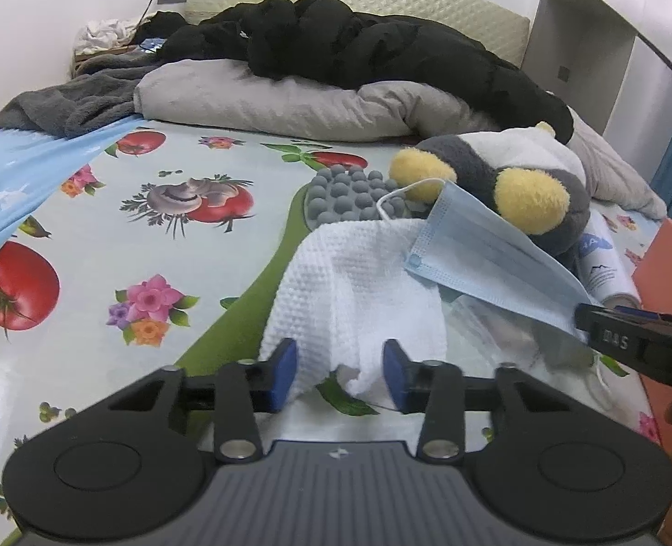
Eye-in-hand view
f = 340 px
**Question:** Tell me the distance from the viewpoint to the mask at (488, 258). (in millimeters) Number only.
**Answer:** 242

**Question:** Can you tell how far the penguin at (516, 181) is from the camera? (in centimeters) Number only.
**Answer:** 21.5

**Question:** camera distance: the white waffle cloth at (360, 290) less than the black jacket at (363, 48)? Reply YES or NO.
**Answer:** YES

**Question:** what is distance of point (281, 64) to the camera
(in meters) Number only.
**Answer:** 0.479

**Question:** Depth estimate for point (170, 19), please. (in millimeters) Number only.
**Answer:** 1163

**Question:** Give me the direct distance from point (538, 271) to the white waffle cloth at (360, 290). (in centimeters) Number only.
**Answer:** 13.5

